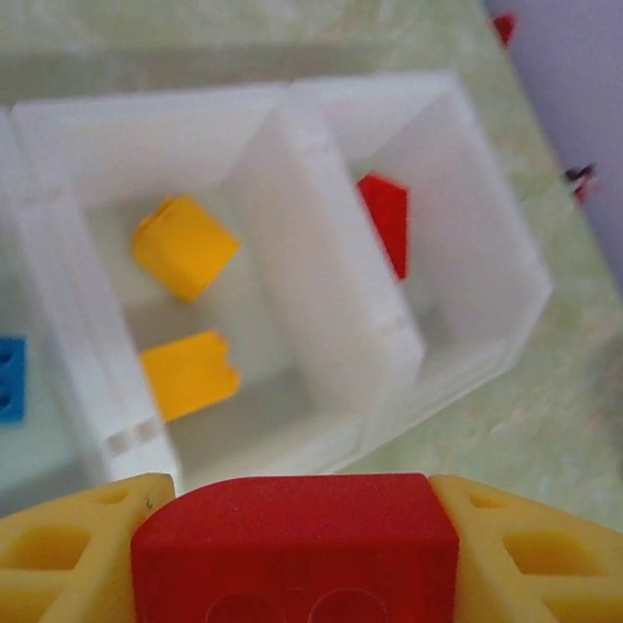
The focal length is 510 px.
To carry the red lego at (x=310, y=548) over to the yellow brick at (x=183, y=247), should the arm head toward the right side of the frame? -> no
If someone at the camera is told to take the leftmost of the two, which do they pick, the red lego at (x=310, y=548) or the yellow brick at (x=183, y=247)? -> the yellow brick
